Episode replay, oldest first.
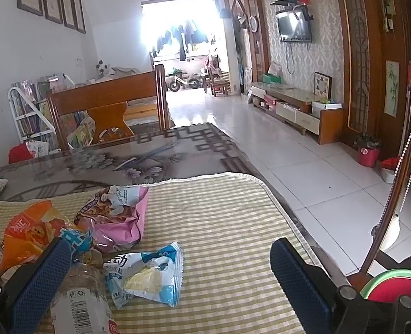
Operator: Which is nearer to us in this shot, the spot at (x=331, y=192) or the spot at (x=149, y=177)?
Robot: The spot at (x=149, y=177).
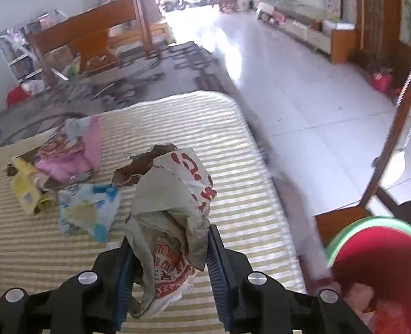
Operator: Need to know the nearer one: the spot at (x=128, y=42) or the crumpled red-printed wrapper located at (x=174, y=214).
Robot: The crumpled red-printed wrapper located at (x=174, y=214).
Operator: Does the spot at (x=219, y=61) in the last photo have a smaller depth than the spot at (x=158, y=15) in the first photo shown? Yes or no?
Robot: Yes.
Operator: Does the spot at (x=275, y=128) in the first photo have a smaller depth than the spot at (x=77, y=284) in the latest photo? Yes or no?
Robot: No.
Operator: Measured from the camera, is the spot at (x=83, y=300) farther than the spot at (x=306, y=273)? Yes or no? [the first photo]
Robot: Yes.
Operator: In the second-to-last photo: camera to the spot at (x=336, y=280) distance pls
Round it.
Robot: Approx. 0.23 metres.
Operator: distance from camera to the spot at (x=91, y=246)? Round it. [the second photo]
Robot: Approx. 0.24 metres.
